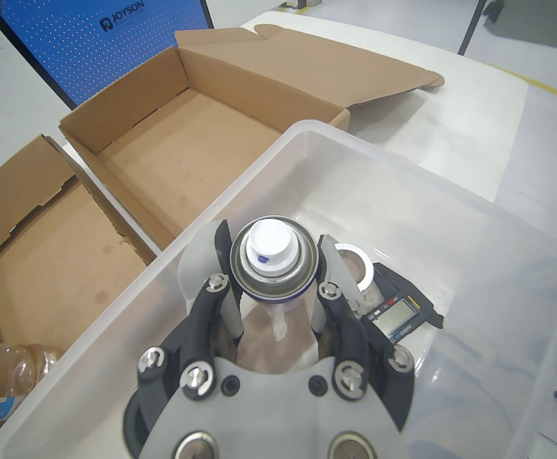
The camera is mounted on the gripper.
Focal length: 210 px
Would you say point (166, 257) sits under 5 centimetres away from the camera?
no
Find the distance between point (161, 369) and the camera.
roughly 6.6 centimetres
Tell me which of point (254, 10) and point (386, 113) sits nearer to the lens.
point (386, 113)
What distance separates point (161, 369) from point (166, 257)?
roughly 6.9 centimetres
